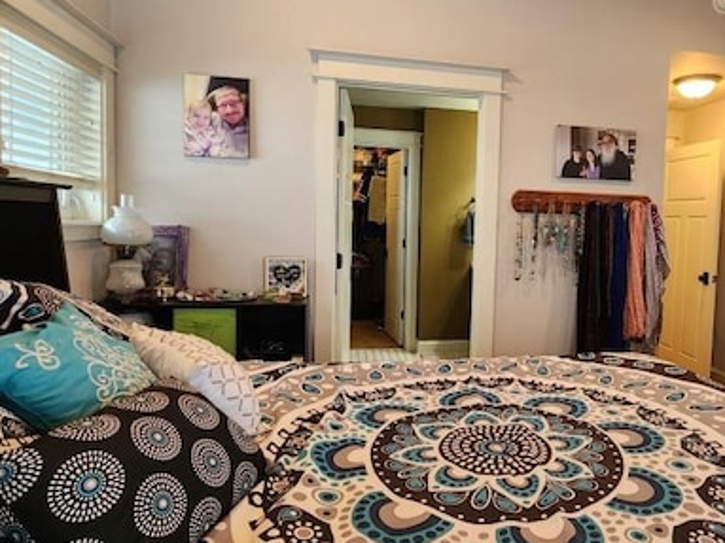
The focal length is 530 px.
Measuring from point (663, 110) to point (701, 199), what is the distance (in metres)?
0.86

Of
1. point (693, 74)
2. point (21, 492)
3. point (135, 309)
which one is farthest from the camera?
point (693, 74)

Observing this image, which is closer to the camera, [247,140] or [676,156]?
[247,140]

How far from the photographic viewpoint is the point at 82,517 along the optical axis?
32.2 inches

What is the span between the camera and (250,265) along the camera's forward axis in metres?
2.91

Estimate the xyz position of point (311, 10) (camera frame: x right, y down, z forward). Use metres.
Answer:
(-0.24, -1.35, 2.77)

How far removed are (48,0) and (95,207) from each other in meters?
0.89

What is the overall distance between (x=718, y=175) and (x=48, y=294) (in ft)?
12.1

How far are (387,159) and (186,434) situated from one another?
503cm

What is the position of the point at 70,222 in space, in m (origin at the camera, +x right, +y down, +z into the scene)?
(-1.22, -0.22, 2.55)

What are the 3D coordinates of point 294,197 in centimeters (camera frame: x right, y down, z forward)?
(-33, -39, 288)

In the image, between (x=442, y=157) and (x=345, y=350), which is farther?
(x=442, y=157)

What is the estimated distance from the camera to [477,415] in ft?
4.67

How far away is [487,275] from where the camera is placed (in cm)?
294

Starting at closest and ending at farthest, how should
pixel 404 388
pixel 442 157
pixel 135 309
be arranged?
pixel 404 388 → pixel 135 309 → pixel 442 157

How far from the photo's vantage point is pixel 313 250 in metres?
2.90

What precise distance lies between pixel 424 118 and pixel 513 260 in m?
2.07

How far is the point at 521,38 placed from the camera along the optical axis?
282cm

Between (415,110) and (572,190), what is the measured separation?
2122 millimetres

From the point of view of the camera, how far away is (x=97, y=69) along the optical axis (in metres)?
2.69

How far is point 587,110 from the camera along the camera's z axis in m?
2.87

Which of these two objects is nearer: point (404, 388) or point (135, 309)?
point (404, 388)

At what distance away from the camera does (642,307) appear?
9.27ft
